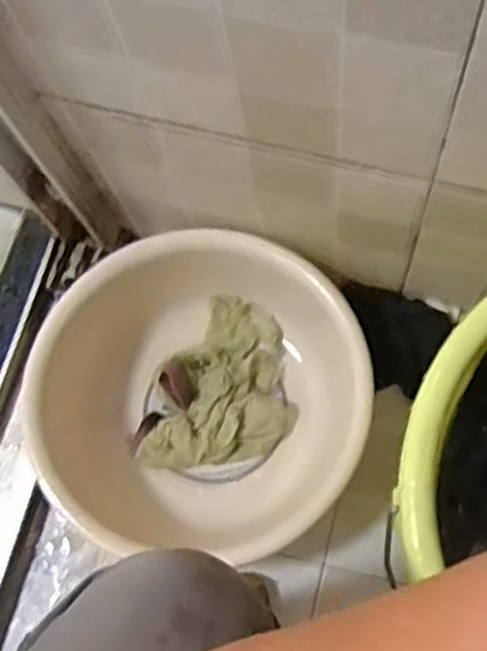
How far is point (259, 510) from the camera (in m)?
0.668
